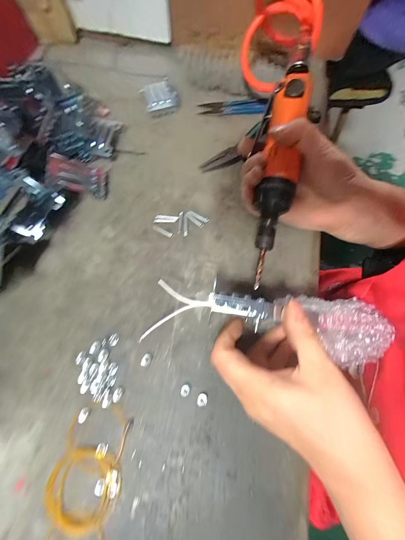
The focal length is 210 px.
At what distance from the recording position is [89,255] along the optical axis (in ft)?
0.834

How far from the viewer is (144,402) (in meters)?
0.207

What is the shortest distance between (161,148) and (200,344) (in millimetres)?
269

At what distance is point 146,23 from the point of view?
359mm

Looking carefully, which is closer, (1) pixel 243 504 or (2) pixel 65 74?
(1) pixel 243 504

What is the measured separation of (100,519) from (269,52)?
1.948ft

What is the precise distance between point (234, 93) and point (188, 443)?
1.484 feet

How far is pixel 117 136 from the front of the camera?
29.9 centimetres

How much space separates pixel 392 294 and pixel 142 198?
287 millimetres

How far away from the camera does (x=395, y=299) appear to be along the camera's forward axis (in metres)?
0.187

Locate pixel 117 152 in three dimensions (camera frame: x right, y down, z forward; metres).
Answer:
(-0.118, -0.164, 0.299)

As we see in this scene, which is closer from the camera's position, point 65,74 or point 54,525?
point 54,525

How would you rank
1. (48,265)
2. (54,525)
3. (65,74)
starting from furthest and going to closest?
(65,74) → (48,265) → (54,525)

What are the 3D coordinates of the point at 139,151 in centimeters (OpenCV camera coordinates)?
(-8.9, -16.7, 30.1)

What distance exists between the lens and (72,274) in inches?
9.75

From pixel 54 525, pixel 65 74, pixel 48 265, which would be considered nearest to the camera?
pixel 54 525

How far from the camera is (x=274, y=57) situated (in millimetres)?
334

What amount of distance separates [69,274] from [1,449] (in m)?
0.170

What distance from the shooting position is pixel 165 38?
359 millimetres

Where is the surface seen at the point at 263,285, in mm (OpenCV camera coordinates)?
(69, 18, 243)

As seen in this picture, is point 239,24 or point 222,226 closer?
point 222,226

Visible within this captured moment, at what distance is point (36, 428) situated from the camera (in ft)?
0.660

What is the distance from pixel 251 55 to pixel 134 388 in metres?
0.497
